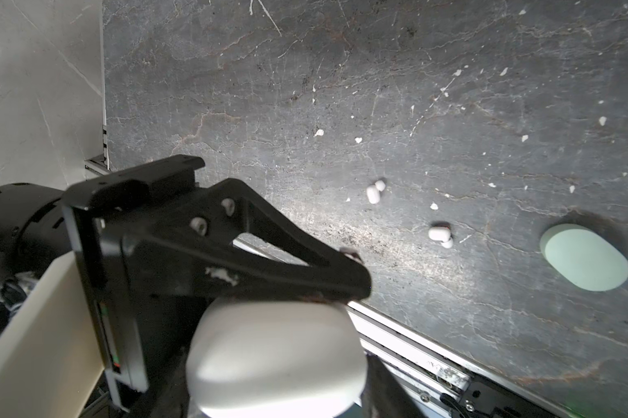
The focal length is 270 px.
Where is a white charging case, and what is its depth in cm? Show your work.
Pixel: (274, 359)
Endpoints: (186, 364), (367, 364)
Apparent size = 367 − 186 = 181 px
Actual size ≈ 5.8 cm
Depth = focal length × actual size ÷ apparent size = 270 × 5.8 ÷ 181 = 8.7 cm
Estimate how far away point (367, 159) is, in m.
0.34
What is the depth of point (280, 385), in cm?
8.5
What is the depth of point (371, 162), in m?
0.34
